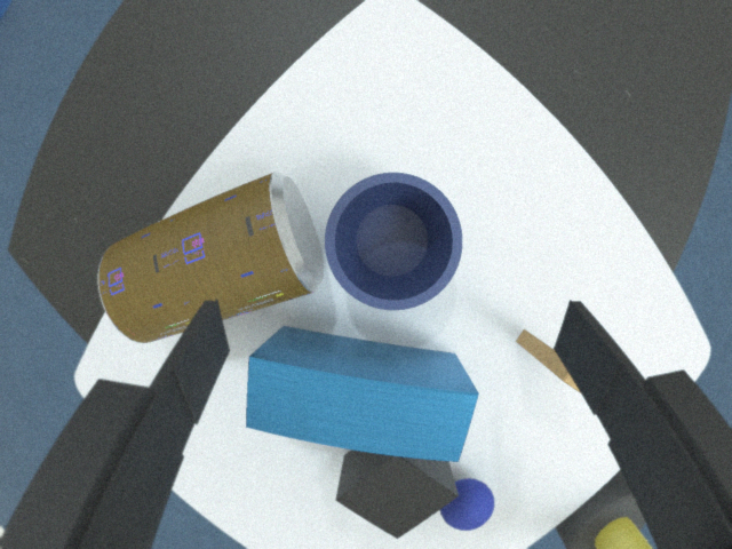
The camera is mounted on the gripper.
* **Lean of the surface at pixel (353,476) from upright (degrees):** 0
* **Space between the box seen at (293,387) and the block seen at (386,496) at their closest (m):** 0.006
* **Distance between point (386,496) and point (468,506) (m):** 0.063
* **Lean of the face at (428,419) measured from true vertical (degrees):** 90
